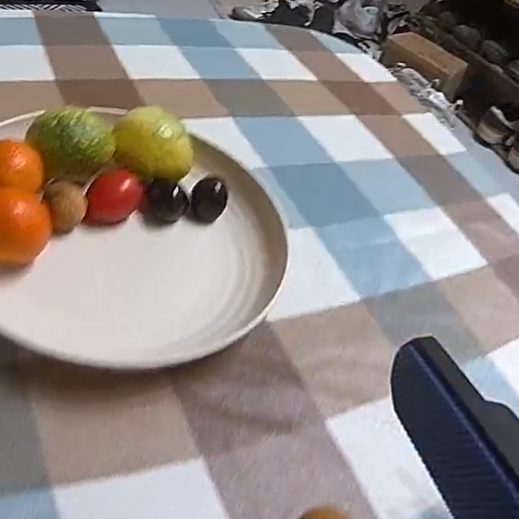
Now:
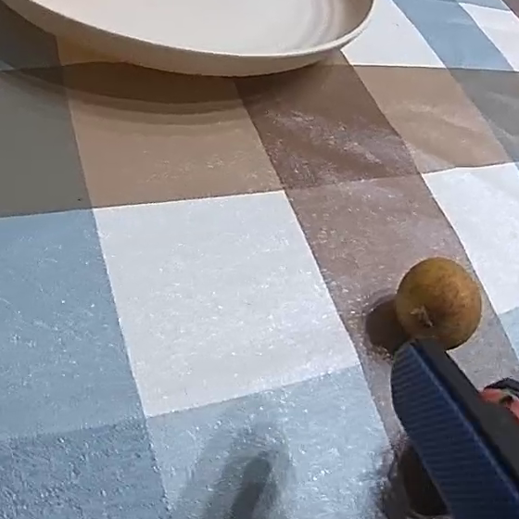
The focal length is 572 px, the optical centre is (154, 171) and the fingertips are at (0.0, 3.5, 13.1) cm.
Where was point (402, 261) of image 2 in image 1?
[299, 504]
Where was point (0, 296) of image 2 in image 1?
out of view
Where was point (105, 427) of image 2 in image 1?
out of view
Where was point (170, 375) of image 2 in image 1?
out of view
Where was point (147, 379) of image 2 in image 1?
out of view
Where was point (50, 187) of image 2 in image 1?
[19, 473]
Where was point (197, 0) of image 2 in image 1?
[132, 287]
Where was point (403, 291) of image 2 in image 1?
out of view
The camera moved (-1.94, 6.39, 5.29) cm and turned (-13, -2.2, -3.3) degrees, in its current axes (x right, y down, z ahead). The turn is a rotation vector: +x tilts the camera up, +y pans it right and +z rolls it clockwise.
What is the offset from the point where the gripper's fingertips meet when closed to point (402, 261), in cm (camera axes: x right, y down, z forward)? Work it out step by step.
In image 1: (299, 504)
Lens distortion: large, but it mostly cancels out here
Corrected for the turn = (299, 504) rotated by (13, 2.2, 3.3) degrees = (293, 358)
Parallax in x = 293 − 402 = -109 px
Pixels from centre = 293 − 154 = 139 px
Depth = (focal length × move right − pixels from centre × move ahead) ÷ parallax = (572 × (-1.94) − 139 × 5.29) ÷ (-109) = (-1109.68 − 735.31) ÷ (-109) = -1844.99 ÷ (-109) = 16.9 cm
Right of the camera ≈ 7.9 cm
Down from the camera ≈ 2.9 cm
Offset = (right, down, depth) − fingertips = (7.9, 2.9, 16.9) − (0.0, 3.5, 13.1) = (7.9, -0.6, 3.8) cm
Between the fingers? no
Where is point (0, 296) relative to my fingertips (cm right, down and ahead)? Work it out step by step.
In image 1: out of view, so can't triangulate
Estimated depth ≈ 14.4 cm
Right of the camera ≈ -4.1 cm
Down from the camera ≈ 3.3 cm
Offset = (right, down, depth) − fingertips = (-4.1, 3.3, 14.4) − (0.0, 3.5, 13.1) = (-4.1, -0.2, 1.3) cm
Between the fingers? maybe
